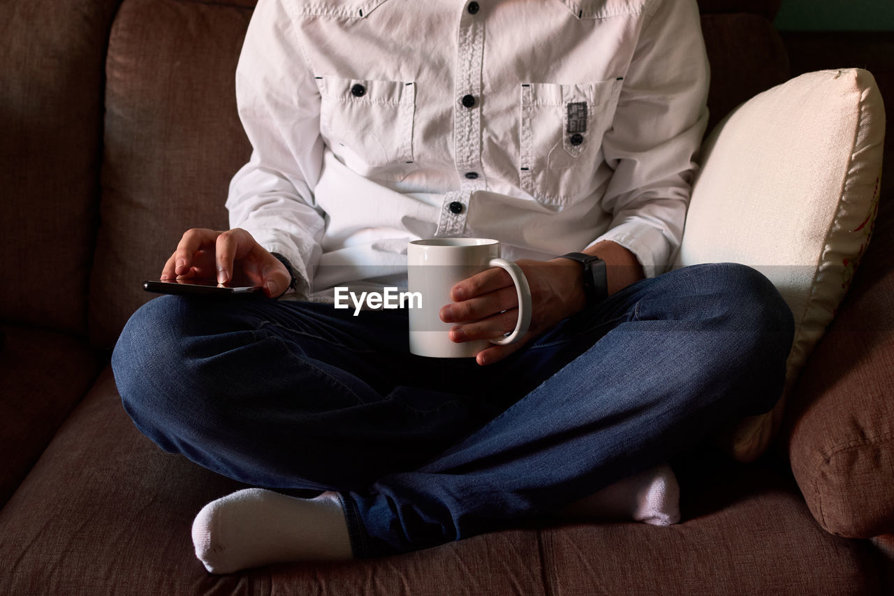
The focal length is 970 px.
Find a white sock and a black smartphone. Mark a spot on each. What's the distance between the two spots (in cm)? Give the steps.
White sock: pixel (269, 529), depth ≈ 78.0 cm
Black smartphone: pixel (198, 287), depth ≈ 83.7 cm
Offset across the image ≈ 20.8 cm
Depth offset = 83.7 − 78.0 = 5.7 cm
Straight-line distance = √(offset across the image² + depth offset²) = √(20.8² + 5.7²) = 21.6 cm
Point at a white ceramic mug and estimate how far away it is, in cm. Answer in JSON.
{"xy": [438, 286], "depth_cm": 80.7}
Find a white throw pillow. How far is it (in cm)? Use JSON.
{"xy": [792, 203], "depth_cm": 84.9}
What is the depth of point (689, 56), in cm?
100.6
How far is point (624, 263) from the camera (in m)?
0.986
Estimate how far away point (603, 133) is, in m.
1.029
